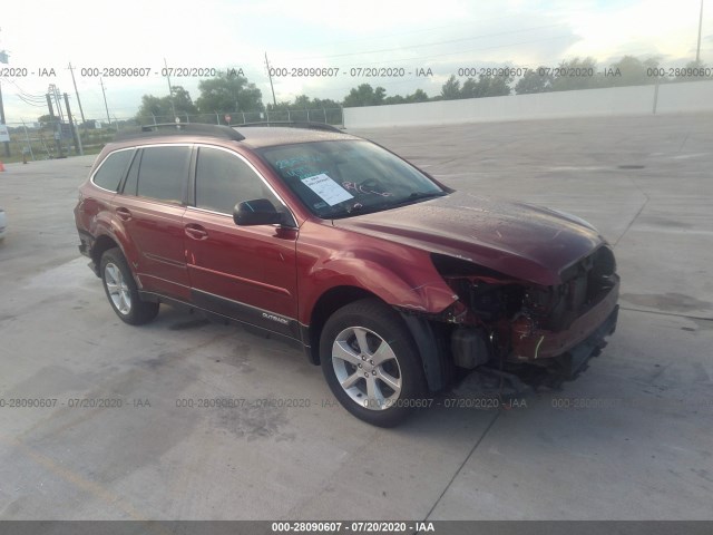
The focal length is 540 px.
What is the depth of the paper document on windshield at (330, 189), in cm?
374.4
